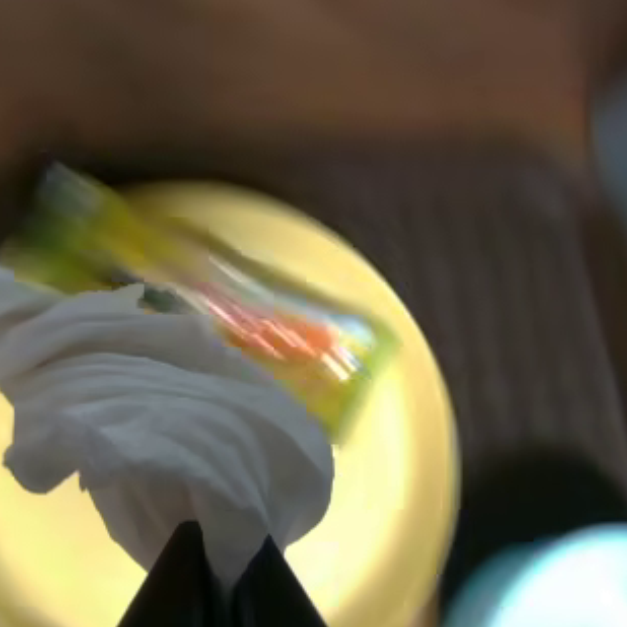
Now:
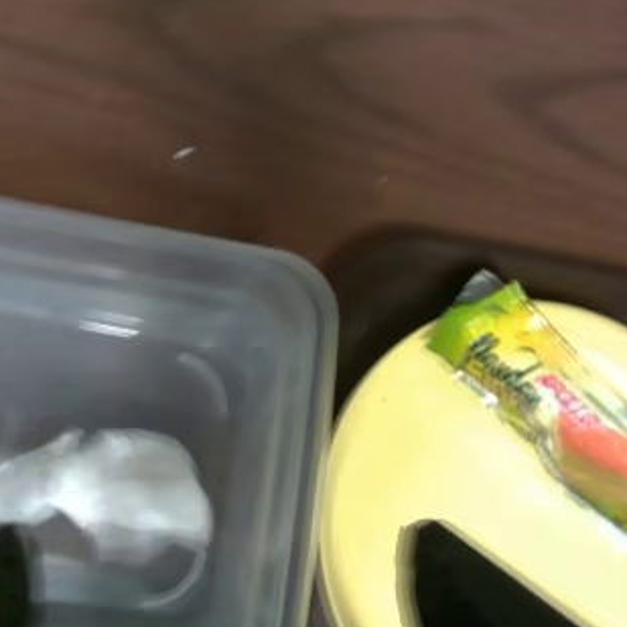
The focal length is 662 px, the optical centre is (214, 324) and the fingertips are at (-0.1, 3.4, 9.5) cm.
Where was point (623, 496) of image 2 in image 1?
[302, 383]
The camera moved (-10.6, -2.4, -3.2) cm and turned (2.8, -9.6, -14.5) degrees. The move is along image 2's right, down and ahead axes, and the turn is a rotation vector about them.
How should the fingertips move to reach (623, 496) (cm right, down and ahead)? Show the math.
Same point in image 1: (302, 383)
Lens distortion: small
Corrected for the turn = (302, 383) rotated by (-2.8, 9.6, 14.5) degrees = (395, 454)
Parallax in x = 395 - 623 = -228 px
Pixels from centre = 395 - 214 = 181 px
Depth = (focal length × move right - pixels from centre × move ahead) / parallax = (662 × (-10.6) - 181 × (-3.2)) / (-228) = (-7017.2 - (-579.2)) / (-228) = -6438 / (-228) = 28.2 cm
Right of the camera ≈ 17.7 cm
Down from the camera ≈ 7.4 cm
From the fingertips = (right, down, depth) - fingertips = (17.7, 7.4, 28.2) - (-0.1, 3.4, 9.5) = (17.8, 4.0, 18.7) cm
Is that point where the fingertips would close? no
